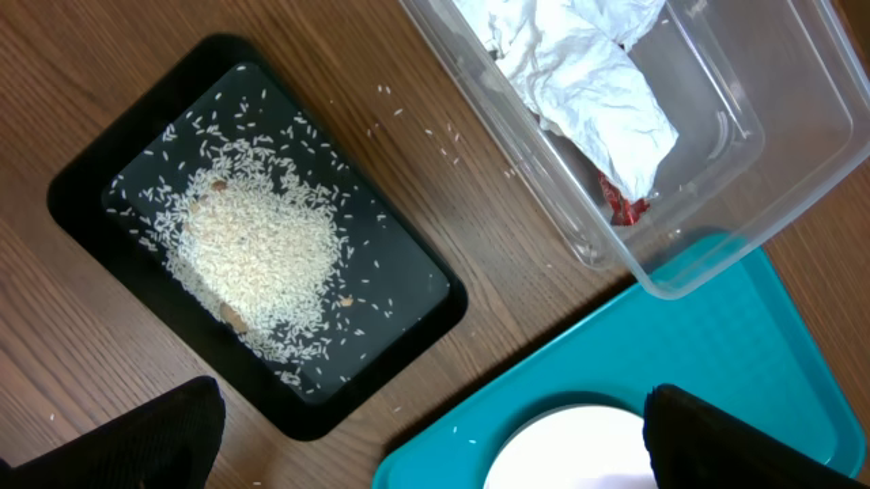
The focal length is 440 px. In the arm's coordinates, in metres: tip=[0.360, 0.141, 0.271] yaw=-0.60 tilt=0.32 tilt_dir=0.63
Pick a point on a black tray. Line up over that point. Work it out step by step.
Black tray: pixel (412, 277)
Spot straight below the gripper: (400, 235)
Gap right in the picture ≈ 0.010 m
Gap up in the picture ≈ -0.036 m
Picture right, in the arm's axes = (cos(yaw), sin(yaw)) = (cos(-0.60), sin(-0.60)) = (0.825, -0.565)
Picture up, in the arm's axes = (-sin(yaw), cos(yaw)) = (0.565, 0.825)
Move = gap right × picture right + gap up × picture up = 0.010 × (0.825, -0.565) + (-0.036) × (0.565, 0.825) = (-0.012, -0.035) m
Goal = tip + move = (0.360, 0.141) + (-0.012, -0.035) = (0.348, 0.106) m
Distance to move = √((-0.012)² + (-0.035)²) = 0.037 m
Lined up to begin with (within 0.02 m)? 0.037 ≥ 0.02, so no
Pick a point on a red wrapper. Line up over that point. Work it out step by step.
Red wrapper: pixel (630, 211)
Spot straight below the gripper: (400, 235)
Gap right in the picture ≈ 0.171 m
Gap up in the picture ≈ 0.023 m
Picture right, in the arm's axes = (cos(yaw), sin(yaw)) = (cos(-0.60), sin(-0.60)) = (0.825, -0.565)
Picture up, in the arm's axes = (-sin(yaw), cos(yaw)) = (0.565, 0.825)
Move = gap right × picture right + gap up × picture up = 0.171 × (0.825, -0.565) + 0.023 × (0.565, 0.825) = (0.154, -0.078) m
Goal = tip + move = (0.360, 0.141) + (0.154, -0.078) = (0.514, 0.063) m
Distance to move = √(0.154² + (-0.078)²) = 0.173 m
Lined up to begin with (within 0.02 m)? 0.173 ≥ 0.02, so no
